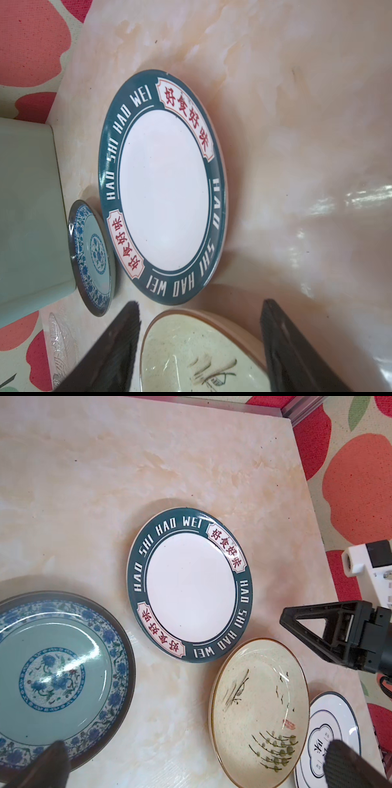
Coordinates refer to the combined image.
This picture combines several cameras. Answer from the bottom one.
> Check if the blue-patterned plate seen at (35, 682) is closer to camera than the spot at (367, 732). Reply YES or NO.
YES
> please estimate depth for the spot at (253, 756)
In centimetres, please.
34.5 cm
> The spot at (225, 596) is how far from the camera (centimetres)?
36.4 cm
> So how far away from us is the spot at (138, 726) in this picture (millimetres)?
282 mm
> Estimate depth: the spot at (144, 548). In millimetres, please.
304 mm
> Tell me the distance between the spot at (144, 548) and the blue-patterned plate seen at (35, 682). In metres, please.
0.163 m
